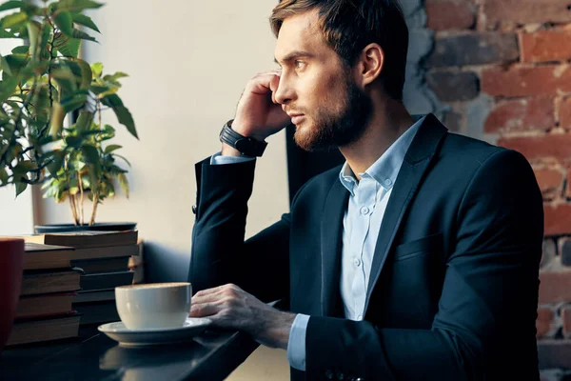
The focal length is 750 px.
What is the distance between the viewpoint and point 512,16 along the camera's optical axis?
175 centimetres

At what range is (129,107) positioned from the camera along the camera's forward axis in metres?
1.78

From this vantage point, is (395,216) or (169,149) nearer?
(395,216)

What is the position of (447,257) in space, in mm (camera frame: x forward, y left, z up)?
(1213, -264, -109)

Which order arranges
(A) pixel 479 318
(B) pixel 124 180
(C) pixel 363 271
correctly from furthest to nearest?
(B) pixel 124 180 > (C) pixel 363 271 > (A) pixel 479 318

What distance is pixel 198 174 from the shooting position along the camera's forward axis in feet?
4.98

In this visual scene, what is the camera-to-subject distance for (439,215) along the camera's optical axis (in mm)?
1228

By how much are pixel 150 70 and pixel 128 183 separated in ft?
0.90

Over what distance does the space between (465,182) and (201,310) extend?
477 mm

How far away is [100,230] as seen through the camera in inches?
60.2

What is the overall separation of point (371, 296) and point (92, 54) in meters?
0.96

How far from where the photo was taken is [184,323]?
3.20 feet

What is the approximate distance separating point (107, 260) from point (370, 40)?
684 mm

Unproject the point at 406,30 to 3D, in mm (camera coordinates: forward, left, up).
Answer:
(1557, -253, 332)

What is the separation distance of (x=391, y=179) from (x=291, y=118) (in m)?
0.26

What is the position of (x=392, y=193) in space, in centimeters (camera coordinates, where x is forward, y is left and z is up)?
(128, -18, -1)

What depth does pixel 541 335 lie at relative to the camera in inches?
68.5

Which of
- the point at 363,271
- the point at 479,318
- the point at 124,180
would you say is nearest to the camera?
the point at 479,318

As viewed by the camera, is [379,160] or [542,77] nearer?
[379,160]

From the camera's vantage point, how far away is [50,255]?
100 centimetres

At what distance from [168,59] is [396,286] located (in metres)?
0.85

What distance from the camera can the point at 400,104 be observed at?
1.51 metres

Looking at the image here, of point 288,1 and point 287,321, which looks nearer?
point 287,321
